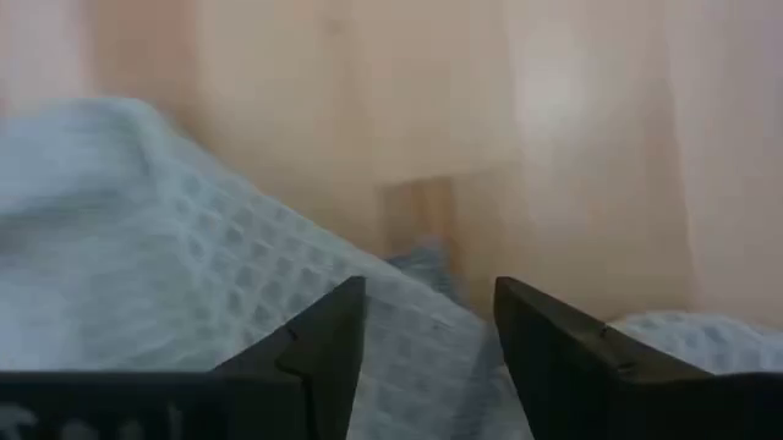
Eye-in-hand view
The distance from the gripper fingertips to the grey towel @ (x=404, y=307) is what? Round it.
Approx. 1 centimetre

